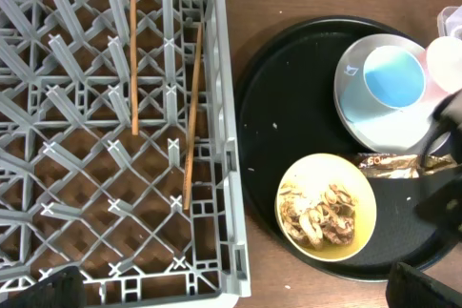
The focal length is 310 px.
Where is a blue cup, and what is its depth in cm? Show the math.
Position in the image: (394, 76)
Endpoints: (368, 56), (392, 113)
Apparent size = √((392 - 368)² + (113 - 56)²) = 62 px
True size ≈ 7.2 cm
Depth = focal length × true size / apparent size = 310 × 7.2 / 62 = 36.0 cm
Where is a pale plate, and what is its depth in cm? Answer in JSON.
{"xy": [388, 133], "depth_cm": 43.2}
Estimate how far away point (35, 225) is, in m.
0.328
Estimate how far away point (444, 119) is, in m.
0.264
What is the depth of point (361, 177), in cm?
36.5
